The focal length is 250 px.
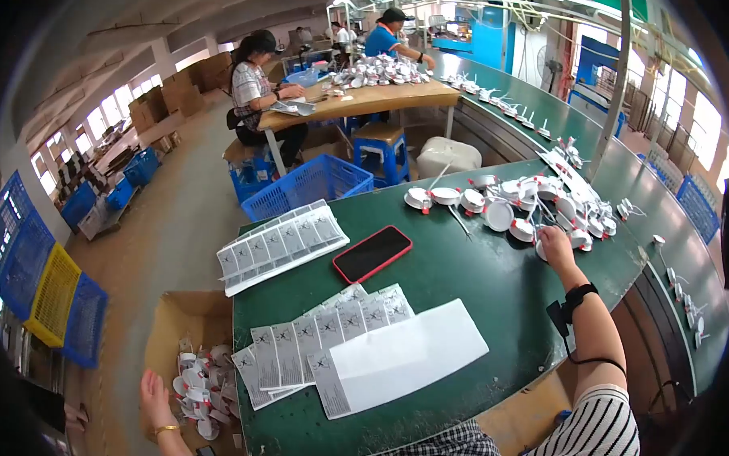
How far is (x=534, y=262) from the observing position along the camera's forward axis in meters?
0.470

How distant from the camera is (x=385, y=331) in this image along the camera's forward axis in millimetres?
404

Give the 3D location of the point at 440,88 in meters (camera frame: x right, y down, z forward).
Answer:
(0.509, -0.943, 1.416)

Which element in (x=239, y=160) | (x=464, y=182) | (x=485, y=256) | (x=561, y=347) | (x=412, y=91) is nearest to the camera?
(x=561, y=347)

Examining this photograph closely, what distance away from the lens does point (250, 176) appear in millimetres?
1804

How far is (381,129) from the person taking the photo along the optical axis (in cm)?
230.3

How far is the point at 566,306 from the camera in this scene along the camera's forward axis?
317 mm

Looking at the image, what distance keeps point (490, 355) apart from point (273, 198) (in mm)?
1409

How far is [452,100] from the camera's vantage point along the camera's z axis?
134.7 centimetres

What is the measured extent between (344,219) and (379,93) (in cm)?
106.8

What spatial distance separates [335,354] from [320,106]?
1.205m

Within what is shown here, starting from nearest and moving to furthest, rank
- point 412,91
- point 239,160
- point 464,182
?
point 464,182
point 412,91
point 239,160

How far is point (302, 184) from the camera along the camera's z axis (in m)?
1.568

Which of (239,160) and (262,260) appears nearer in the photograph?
(262,260)

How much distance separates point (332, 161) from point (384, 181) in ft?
1.217

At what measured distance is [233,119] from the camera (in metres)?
1.397

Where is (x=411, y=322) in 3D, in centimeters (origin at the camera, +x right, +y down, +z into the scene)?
(8.3, 16.8, 41.2)

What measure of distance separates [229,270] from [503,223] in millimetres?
664

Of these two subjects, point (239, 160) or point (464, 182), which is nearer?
point (464, 182)

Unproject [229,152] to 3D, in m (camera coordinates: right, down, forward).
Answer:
(-0.982, -0.553, 1.550)

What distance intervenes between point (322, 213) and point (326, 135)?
187.4 cm

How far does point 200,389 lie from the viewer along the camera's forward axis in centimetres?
40.9

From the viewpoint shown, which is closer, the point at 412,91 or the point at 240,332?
the point at 240,332
